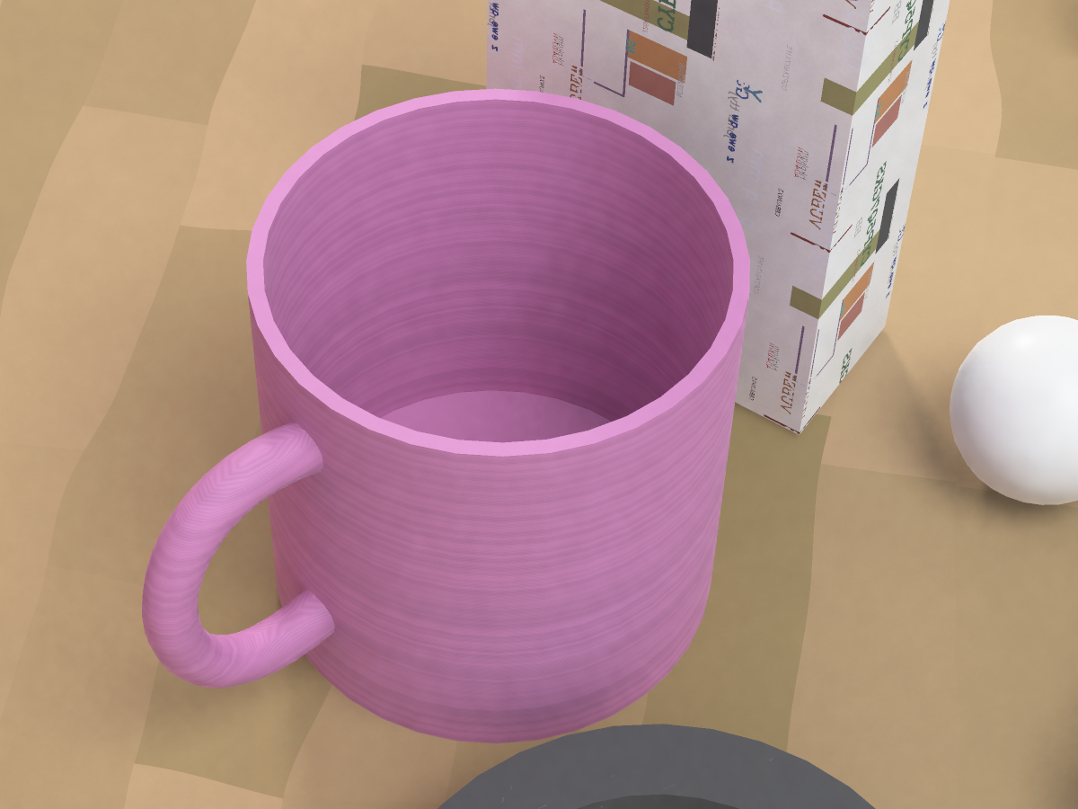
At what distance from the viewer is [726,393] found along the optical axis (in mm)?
439

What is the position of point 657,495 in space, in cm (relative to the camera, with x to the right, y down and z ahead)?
(2.1, 1.6, 43.5)

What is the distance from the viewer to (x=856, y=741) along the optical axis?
0.48 meters

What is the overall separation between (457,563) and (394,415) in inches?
3.86

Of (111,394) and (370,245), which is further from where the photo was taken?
(111,394)

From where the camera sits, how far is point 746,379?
52.8 cm

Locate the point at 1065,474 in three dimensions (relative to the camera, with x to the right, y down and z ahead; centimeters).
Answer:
(10.8, 1.4, 49.7)

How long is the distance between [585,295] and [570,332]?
0.01m

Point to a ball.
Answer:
(1021,410)

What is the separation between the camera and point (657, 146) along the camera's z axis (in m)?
0.46

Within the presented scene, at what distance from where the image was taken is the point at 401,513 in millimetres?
427

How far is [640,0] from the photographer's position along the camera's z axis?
471 millimetres

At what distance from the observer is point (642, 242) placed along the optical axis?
0.48m

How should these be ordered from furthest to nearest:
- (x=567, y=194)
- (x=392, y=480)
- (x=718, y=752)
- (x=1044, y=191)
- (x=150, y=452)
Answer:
(x=1044, y=191), (x=150, y=452), (x=567, y=194), (x=718, y=752), (x=392, y=480)

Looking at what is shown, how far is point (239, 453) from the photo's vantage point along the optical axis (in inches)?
16.65

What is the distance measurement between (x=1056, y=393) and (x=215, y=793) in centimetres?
18.6

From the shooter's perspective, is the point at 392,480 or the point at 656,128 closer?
the point at 392,480

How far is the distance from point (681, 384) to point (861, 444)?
0.389 ft
